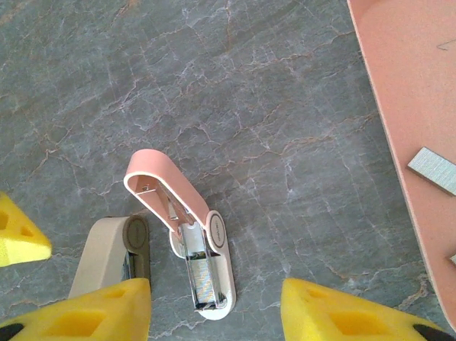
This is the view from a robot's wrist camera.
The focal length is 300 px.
Input: the depth at the loose grey staple strip located at (433, 168), in cm? Answer in a sentence.
Output: From the viewpoint of this photo, the loose grey staple strip located at (433, 168) is 14.6 cm away.
Input: Forward distance along the tool axis, fingertips to the small pink stapler located at (182, 221), in cm? Answer in a sentence.
Output: In the gripper's forward direction, the gap from the tips to the small pink stapler located at (182, 221) measures 8.2 cm.
Input: Euclidean distance, fingertips → the salmon tray located at (396, 92), in cm? Answer in a sentence.
Output: The Euclidean distance from the gripper fingertips to the salmon tray located at (396, 92) is 14.4 cm.
Input: What's the remaining forward stroke to the beige stapler located at (112, 255), in cm? Answer in a sentence.
Output: Measured along the approach axis, the fingertips are short of the beige stapler located at (112, 255) by 7.8 cm.
Input: Should the TCP slide left or right to align with the loose grey staple strip located at (433, 168)? Answer in a sentence.
Output: To bring the tool in line with the loose grey staple strip located at (433, 168), nudge it right.
Input: In the camera's picture, would you move the gripper up or down to point at the loose grey staple strip located at (433, 168)? Answer in a sentence.
Output: In the camera picture, the vertical way to aim at the loose grey staple strip located at (433, 168) is up.
Input: Hey, is the hand aimed at the small pink stapler located at (182, 221) to within about 1.4 cm? Reply YES or NO.
Output: NO
Input: How far do the fingertips need to slide left or right to match up with the beige stapler located at (112, 255), in cm? Answer in a sentence.
Output: Laterally, the beige stapler located at (112, 255) lies away from the gripper tips by 6.5 cm to the left.
